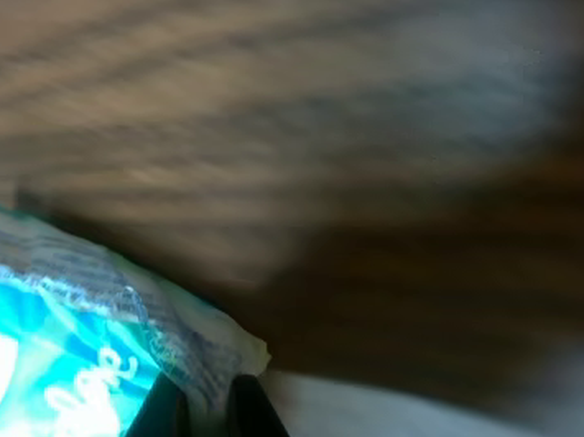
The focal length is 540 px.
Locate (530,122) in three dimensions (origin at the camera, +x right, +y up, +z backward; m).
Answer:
(0.030, 0.012, -0.071)

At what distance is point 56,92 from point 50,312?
0.046 m

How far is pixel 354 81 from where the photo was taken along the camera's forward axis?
0.255 ft

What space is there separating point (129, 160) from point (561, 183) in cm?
7.2

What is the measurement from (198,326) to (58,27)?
63 millimetres

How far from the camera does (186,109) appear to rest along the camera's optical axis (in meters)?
0.092

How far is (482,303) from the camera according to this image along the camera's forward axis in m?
0.082

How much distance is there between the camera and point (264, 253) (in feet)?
0.314

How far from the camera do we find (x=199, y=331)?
9.3 cm

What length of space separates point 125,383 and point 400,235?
0.165 ft

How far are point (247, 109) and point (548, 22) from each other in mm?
43

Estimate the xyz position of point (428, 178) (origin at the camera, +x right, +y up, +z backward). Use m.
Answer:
(0.019, 0.006, -0.079)

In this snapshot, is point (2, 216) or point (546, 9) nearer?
point (546, 9)

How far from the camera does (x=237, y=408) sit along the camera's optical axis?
0.076m

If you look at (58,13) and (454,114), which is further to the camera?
(58,13)

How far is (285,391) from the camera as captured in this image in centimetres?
10.5

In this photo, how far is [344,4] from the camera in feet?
0.244

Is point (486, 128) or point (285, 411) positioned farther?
point (285, 411)

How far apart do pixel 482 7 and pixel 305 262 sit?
0.047m

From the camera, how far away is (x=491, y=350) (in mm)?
84

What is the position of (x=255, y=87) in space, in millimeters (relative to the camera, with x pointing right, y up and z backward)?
(-6, 21, -85)
